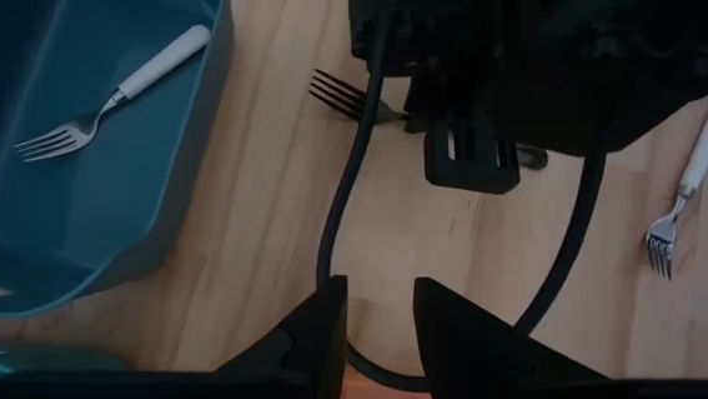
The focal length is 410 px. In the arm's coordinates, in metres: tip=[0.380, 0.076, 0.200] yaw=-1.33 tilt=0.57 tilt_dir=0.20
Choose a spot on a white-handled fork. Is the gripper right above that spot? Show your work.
White-handled fork: pixel (164, 61)
Spot straight below the gripper: (358, 312)
Error right in the image ≈ -0.155 m
Error up in the image ≈ 0.196 m
Image right, in the arm's axes = (cos(yaw), sin(yaw)) = (cos(-1.33), sin(-1.33)) = (0.238, -0.971)
Image up, in the arm's axes = (-sin(yaw), cos(yaw)) = (0.971, 0.238)
Move = error right × image right + error up × image up = -0.155 × (0.238, -0.971) + 0.196 × (0.971, 0.238) = (0.153, 0.197) m
Goal = tip + move = (0.380, 0.076) + (0.153, 0.197) = (0.533, 0.273) m
Length of the move = √(0.153² + 0.197²) = 0.249 m
Lined up (within 0.02 m)? 0.249 ≥ 0.02, so no
